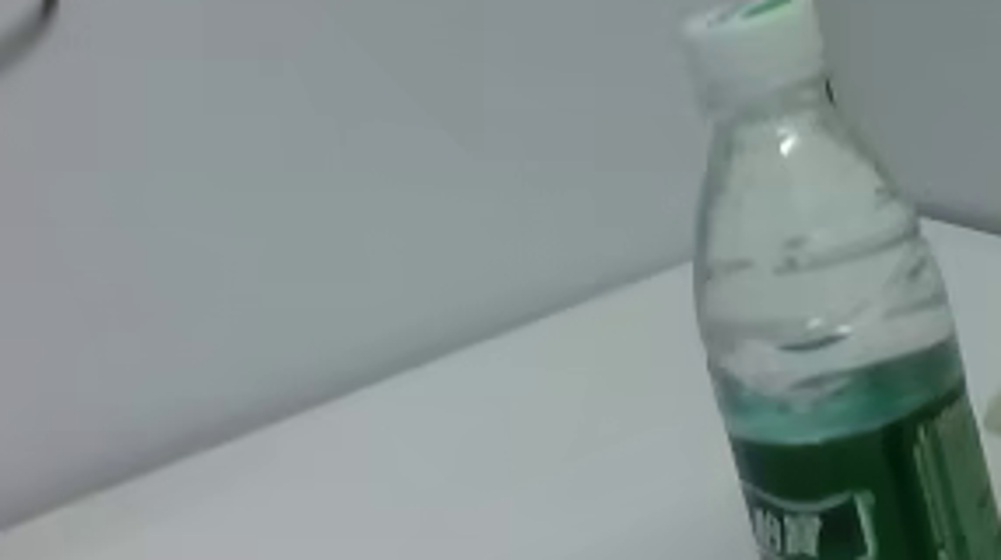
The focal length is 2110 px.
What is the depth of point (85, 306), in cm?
85.9
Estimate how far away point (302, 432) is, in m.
0.867
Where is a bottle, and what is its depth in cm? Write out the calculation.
Pixel: (827, 327)
Endpoints: (722, 401), (956, 343)
Span in the image = √((956 - 722)² + (401 - 343)²) = 241 px
Actual span ≈ 5.7 cm
Depth = focal length × actual span / span in the image = 2110 × 5.7 / 241 = 49.9 cm
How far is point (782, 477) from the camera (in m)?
0.494
